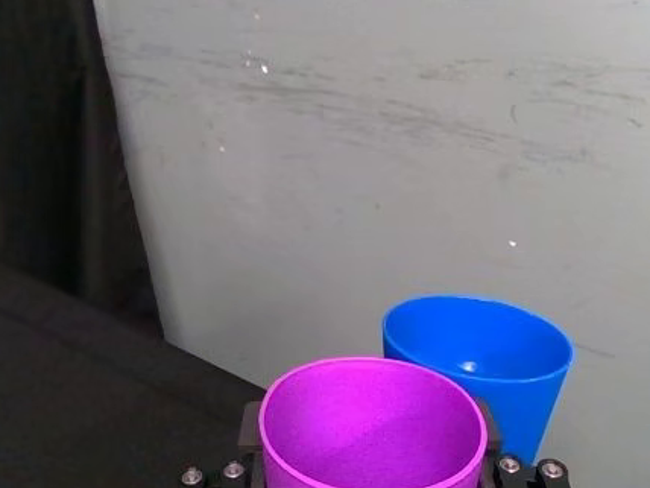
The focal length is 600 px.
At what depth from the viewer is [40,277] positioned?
852 mm

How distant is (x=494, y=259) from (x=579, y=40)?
0.224m

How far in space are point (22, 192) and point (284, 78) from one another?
398mm

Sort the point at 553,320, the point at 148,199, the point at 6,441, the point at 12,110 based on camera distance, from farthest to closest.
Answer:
1. the point at 148,199
2. the point at 12,110
3. the point at 553,320
4. the point at 6,441

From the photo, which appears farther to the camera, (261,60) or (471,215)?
(261,60)

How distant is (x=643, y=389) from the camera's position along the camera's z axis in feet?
1.853

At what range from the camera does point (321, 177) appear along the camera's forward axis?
0.711 meters

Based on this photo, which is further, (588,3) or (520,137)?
(520,137)

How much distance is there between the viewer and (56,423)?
42.5cm

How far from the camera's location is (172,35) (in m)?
0.781

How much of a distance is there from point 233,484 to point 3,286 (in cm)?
55.7

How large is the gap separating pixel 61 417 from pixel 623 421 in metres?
0.510

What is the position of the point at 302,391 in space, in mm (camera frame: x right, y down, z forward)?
(-6, 39, 161)

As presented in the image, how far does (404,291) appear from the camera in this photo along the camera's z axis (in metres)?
0.697

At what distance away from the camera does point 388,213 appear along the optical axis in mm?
670

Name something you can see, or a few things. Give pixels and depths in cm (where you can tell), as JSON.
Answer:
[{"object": "pale scuffed wall", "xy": [445, 91], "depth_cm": 57.6}, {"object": "purple cup", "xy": [371, 476], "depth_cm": 16.9}, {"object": "blue cup", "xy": [486, 354]}]

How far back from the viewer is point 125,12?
0.821 meters

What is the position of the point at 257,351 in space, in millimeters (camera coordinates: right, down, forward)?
(-103, 164, 917)
